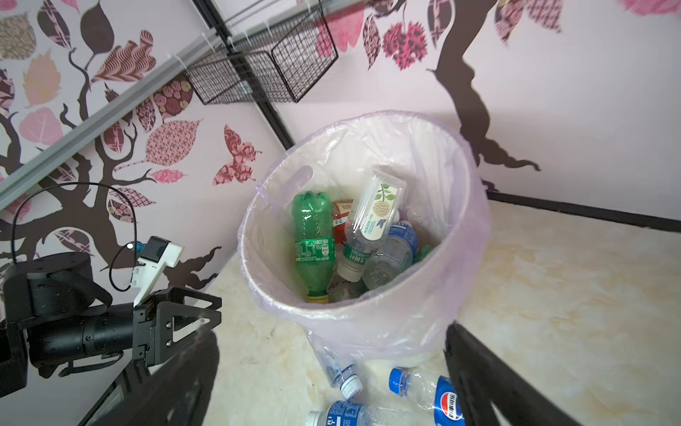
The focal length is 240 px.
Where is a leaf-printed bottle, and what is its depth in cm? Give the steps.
Location: (372, 213)
Edges: (340, 275), (392, 176)
Apparent size = √((392 - 340)² + (275 - 176)²) = 112 px
Physical size ≈ 16.1 cm
Distance from the camera = focal length × physical size / apparent size = 240 × 16.1 / 112 = 34.5 cm
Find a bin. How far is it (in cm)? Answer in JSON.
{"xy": [391, 324], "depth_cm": 18.9}
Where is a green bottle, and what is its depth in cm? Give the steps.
Location: (315, 249)
Edges: (295, 249), (334, 246)
Apparent size = √((334 - 295)² + (249 - 246)²) = 39 px
Physical size ≈ 5.8 cm
Distance from the camera = focal length × physical size / apparent size = 240 × 5.8 / 39 = 35.7 cm
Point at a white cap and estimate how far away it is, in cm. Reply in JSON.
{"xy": [351, 388], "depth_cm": 37.1}
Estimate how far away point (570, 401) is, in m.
0.30
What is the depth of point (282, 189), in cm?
36.6
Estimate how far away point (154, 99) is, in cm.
57.9
